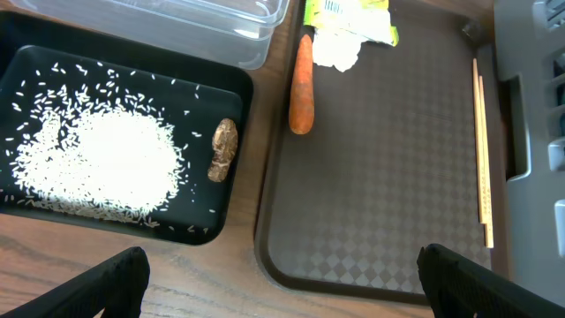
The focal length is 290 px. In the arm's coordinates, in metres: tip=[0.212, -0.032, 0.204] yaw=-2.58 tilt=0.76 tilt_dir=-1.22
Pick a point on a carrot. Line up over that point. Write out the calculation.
Carrot: pixel (301, 114)
Going straight down, the gripper lands at: (242, 248)
Offset right in the image ≈ 0.055 m
Offset up in the image ≈ 0.144 m
Image right, in the arm's axes = (cos(yaw), sin(yaw)) = (cos(-2.58), sin(-2.58)) = (-0.846, -0.533)
Image up, in the arm's axes = (-sin(yaw), cos(yaw)) = (0.533, -0.846)
Move = offset right × image right + offset up × image up = 0.055 × (-0.846, -0.533) + 0.144 × (0.533, -0.846) = (0.030, -0.151) m
New position = tip + move = (0.212, -0.032) + (0.030, -0.151) = (0.242, -0.183) m
Distance to move = √(0.030² + (-0.151)²) = 0.154 m
Already lined up (within 0.02 m)? 0.154 ≥ 0.02, so no
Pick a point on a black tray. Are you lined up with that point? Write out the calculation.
Black tray: pixel (369, 188)
Going straight down, the gripper lands at: (242, 248)
Offset right in the image ≈ 0.145 m
Offset up in the image ≈ 0.069 m
Image right, in the arm's axes = (cos(yaw), sin(yaw)) = (cos(-2.58), sin(-2.58)) = (-0.846, -0.533)
Image up, in the arm's axes = (-sin(yaw), cos(yaw)) = (0.533, -0.846)
Move = offset right × image right + offset up × image up = 0.145 × (-0.846, -0.533) + 0.069 × (0.533, -0.846) = (-0.086, -0.136) m
New position = tip + move = (0.212, -0.032) + (-0.086, -0.136) = (0.126, -0.168) m
Distance to move = √((-0.086)² + (-0.136)²) = 0.161 m
Lined up (within 0.02 m)? 0.161 ≥ 0.02, so no
